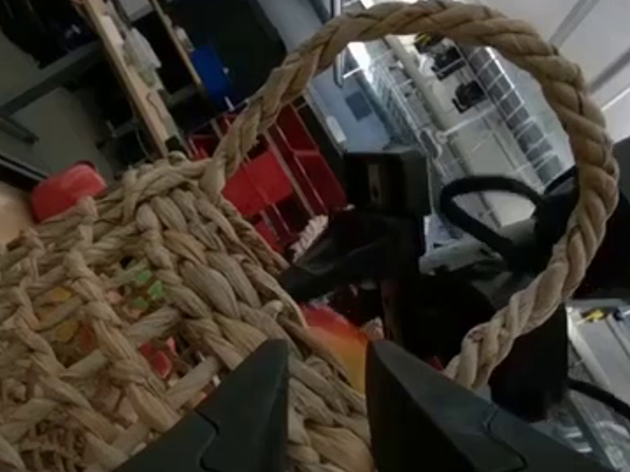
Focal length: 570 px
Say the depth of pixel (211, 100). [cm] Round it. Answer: 362
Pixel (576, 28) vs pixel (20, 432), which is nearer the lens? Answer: pixel (20, 432)
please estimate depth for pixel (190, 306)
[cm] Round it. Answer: 17
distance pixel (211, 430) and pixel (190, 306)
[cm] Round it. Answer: 11
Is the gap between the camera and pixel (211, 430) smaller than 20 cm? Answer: Yes.
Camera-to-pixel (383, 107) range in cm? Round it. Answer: 473
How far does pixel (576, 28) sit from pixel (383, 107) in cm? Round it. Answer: 157
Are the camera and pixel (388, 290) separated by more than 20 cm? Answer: Yes.
